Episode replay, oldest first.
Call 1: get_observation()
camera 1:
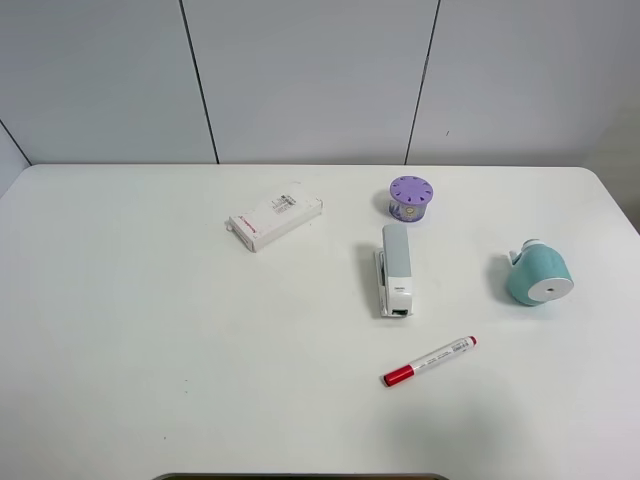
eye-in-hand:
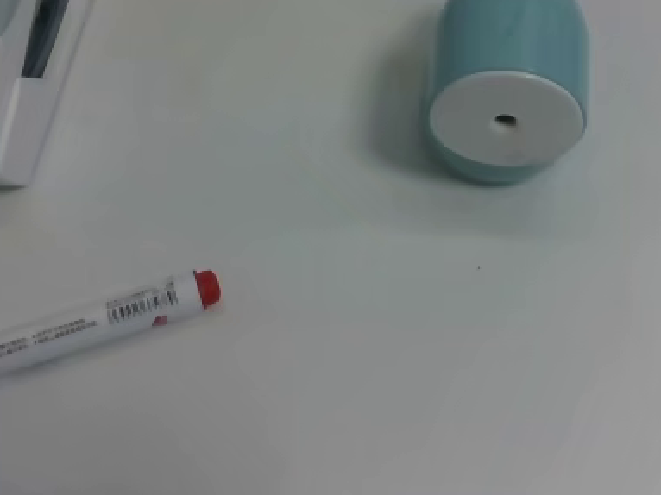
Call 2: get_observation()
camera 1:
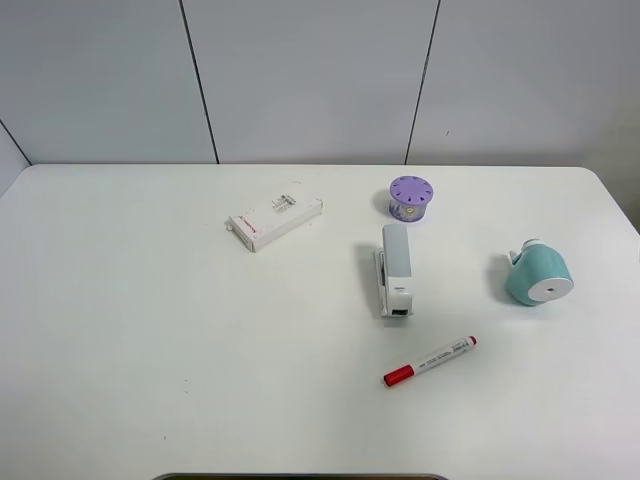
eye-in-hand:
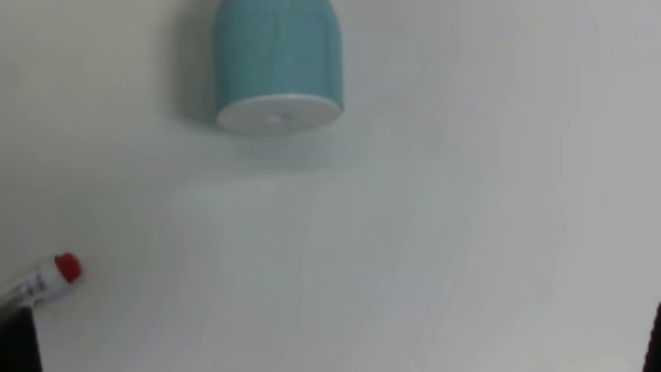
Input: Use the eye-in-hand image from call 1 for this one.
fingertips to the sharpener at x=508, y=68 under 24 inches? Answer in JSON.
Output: {"result": true}
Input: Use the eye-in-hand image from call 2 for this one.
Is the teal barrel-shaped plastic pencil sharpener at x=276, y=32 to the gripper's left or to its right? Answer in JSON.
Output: {"result": "left"}
